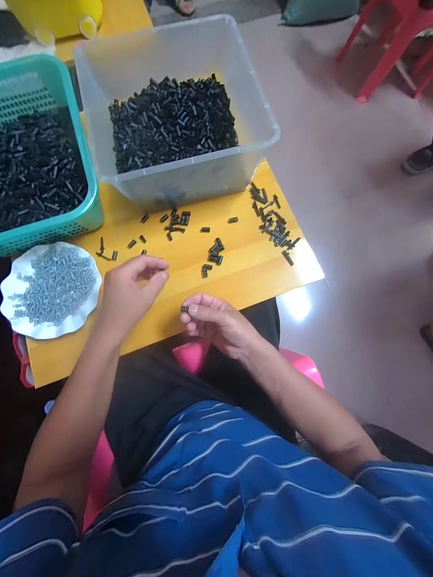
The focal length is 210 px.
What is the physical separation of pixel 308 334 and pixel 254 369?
117.6 centimetres

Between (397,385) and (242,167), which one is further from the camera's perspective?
(397,385)

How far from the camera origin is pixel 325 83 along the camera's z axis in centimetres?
127.6

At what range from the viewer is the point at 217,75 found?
460 mm

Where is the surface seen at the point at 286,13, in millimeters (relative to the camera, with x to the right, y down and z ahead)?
(394, -1542, 1192)

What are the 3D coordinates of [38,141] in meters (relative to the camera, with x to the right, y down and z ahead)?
(-0.375, -0.309, 0.446)

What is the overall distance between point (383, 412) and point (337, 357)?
31.3cm

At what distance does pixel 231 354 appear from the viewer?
0.341 meters

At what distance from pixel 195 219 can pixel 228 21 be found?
35.9cm

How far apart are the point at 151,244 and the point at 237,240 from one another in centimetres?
18.3

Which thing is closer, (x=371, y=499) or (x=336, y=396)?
(x=371, y=499)

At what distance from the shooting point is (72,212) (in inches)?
14.47

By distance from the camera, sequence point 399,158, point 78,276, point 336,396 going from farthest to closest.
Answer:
point 336,396 > point 399,158 > point 78,276

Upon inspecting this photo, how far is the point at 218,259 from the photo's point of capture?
440mm

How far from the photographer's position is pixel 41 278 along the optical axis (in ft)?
1.380

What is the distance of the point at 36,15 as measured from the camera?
1.691ft

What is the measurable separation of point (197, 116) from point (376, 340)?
1.215 m

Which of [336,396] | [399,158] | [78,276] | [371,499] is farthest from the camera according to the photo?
[336,396]

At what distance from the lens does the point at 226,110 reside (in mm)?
467

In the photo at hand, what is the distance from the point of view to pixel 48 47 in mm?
558

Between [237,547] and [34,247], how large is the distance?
21.59 inches

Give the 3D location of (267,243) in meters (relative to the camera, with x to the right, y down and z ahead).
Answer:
(0.107, -0.095, 0.450)

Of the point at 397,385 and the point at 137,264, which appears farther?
the point at 397,385
